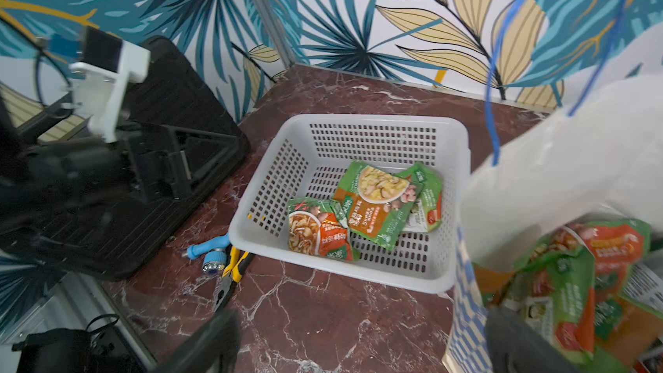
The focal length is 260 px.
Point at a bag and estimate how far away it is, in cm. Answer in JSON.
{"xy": [645, 158], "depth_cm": 26.8}
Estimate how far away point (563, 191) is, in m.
0.282
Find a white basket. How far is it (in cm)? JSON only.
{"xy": [313, 148], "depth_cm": 57.4}
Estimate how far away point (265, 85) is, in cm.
87.0
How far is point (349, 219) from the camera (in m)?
0.486
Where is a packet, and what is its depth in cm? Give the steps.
Location: (376, 195)
Edge pixels: (357, 233), (387, 172)
Size in the image = sqrt((387 - 357)**2 + (233 - 172)**2) = 68 px
Actual size ~ 12.1 cm
Depth = focal length * actual size / size in the image = 260 * 12.1 / 68 = 46.3 cm
